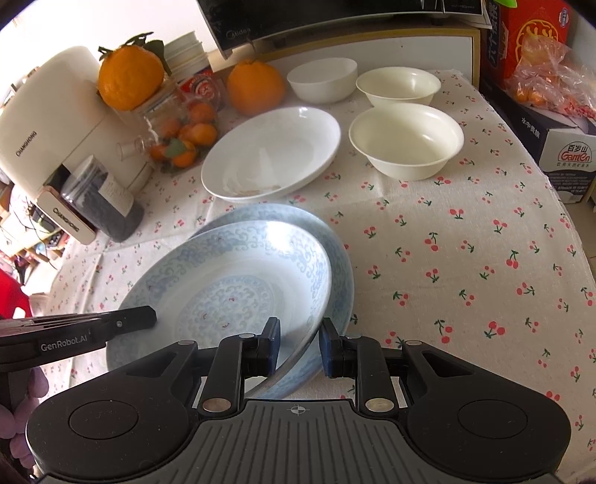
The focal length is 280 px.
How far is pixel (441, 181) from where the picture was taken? 24.6 cm
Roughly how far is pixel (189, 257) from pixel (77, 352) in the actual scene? 11.7 cm
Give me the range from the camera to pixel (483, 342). 16.1 cm
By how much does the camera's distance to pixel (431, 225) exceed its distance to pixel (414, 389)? 15.5 cm
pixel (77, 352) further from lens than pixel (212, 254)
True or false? False
